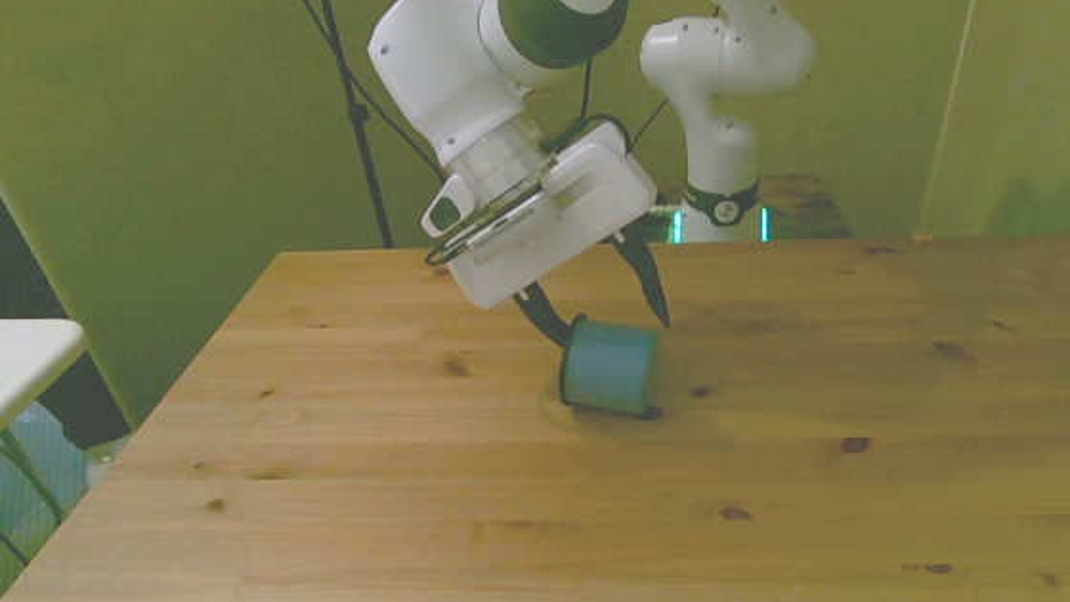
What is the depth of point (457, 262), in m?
0.676
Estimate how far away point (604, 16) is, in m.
0.565
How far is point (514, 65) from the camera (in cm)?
61.6
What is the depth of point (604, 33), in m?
0.574
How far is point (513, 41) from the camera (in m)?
0.583
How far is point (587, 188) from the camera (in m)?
0.629
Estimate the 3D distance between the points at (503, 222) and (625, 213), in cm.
11.1
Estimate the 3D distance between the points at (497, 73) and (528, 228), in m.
0.132
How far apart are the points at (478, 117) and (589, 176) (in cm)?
10.2
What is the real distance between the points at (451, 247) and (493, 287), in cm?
5.2
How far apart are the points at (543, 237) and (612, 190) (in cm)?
7.7
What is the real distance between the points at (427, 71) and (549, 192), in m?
0.136
